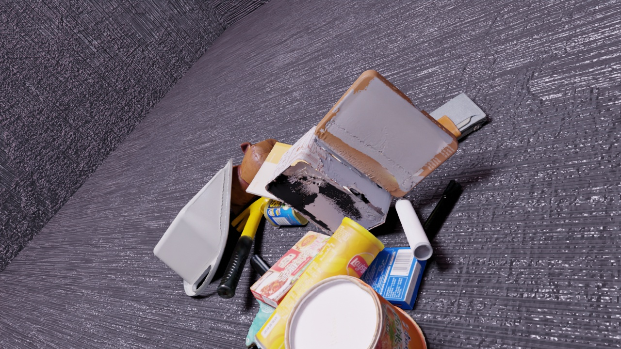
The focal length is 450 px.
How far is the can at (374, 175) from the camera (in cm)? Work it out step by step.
Endpoints: (343, 152), (403, 195)
Physical size ≈ 13.3 cm
Apparent size = √((403 - 343)² + (195 - 152)²) = 74 px
Depth = focal length · physical size / apparent size = 450 · 13.3 / 74 = 80.9 cm
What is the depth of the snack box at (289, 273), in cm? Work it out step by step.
Endpoints: (314, 231), (260, 300)
Physical size ≈ 14.6 cm
Apparent size = √((314 - 260)² + (300 - 231)²) = 88 px
Depth = focal length · physical size / apparent size = 450 · 14.6 / 88 = 74.7 cm
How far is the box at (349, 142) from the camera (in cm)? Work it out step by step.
Endpoints: (414, 104), (304, 216)
Physical size ≈ 24.1 cm
Apparent size = √((414 - 304)² + (216 - 104)²) = 157 px
Depth = focal length · physical size / apparent size = 450 · 24.1 / 157 = 69.1 cm
